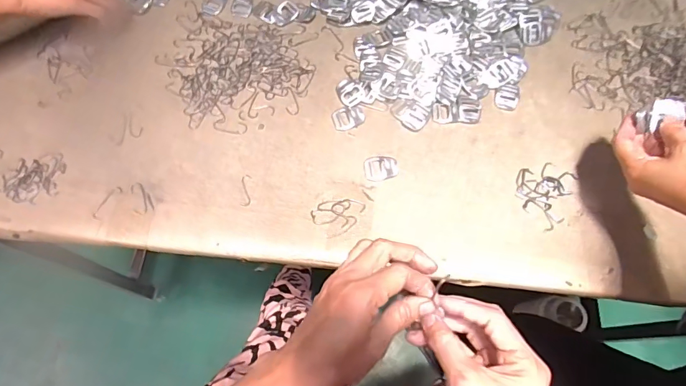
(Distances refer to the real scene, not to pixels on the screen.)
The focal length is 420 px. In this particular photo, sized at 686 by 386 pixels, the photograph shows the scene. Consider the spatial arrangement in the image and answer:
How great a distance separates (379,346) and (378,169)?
0.242 meters

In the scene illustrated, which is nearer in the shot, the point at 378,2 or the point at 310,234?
the point at 310,234

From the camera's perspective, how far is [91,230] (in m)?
0.453

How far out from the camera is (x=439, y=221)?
1.574ft

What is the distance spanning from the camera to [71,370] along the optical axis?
1.111m

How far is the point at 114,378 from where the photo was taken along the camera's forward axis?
3.707 ft

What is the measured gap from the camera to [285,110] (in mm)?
525

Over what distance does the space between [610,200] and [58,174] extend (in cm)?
64.1

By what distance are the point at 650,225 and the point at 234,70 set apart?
523 mm

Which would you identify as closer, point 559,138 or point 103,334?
point 559,138

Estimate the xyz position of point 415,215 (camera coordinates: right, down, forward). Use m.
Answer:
(0.080, 0.024, 0.482)

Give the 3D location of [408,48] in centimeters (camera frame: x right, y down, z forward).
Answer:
(8.5, -19.1, 56.0)

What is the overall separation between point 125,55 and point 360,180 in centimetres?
35.9

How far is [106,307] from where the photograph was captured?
116.1 centimetres

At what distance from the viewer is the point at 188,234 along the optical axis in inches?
17.94

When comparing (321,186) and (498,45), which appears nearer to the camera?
(321,186)

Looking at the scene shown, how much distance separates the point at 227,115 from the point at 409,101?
0.229 meters

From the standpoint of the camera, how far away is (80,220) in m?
0.457

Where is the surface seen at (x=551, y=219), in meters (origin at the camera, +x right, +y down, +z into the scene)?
(0.231, 0.029, 0.490)

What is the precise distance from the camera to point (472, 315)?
1.044 feet

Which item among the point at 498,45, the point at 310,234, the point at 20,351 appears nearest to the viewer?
the point at 310,234

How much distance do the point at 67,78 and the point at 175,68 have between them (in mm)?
143

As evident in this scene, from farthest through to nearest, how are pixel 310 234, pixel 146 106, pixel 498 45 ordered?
pixel 498 45 → pixel 146 106 → pixel 310 234
